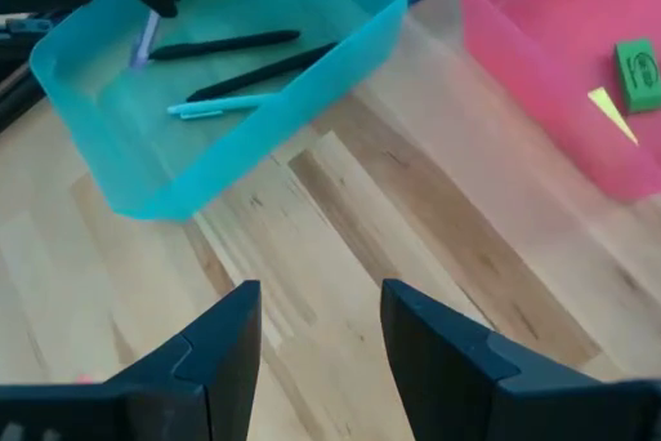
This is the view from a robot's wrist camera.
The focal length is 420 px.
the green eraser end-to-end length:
5 cm.
